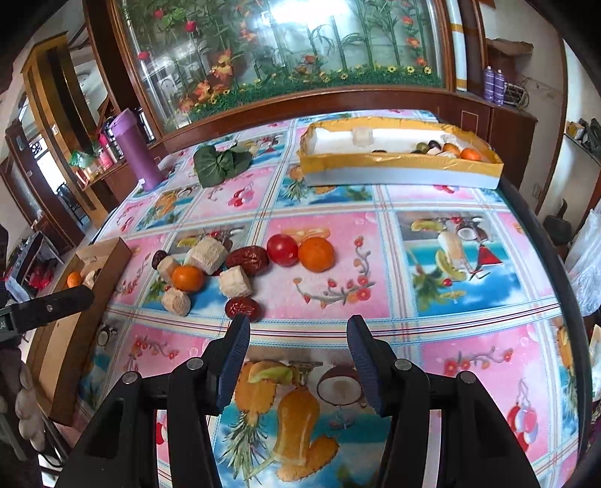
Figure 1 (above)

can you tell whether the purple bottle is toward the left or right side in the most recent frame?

left

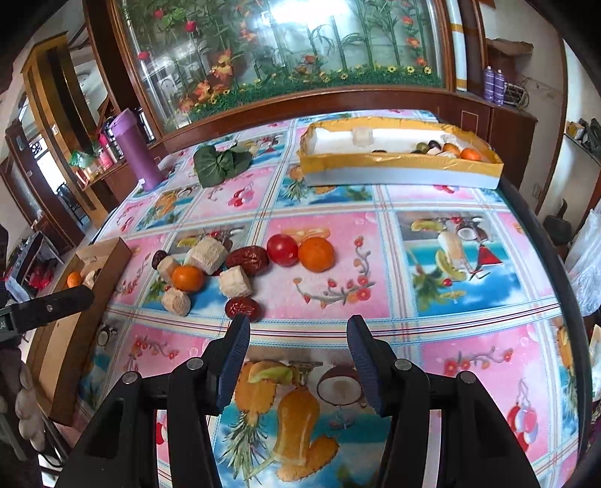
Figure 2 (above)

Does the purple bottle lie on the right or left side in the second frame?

left

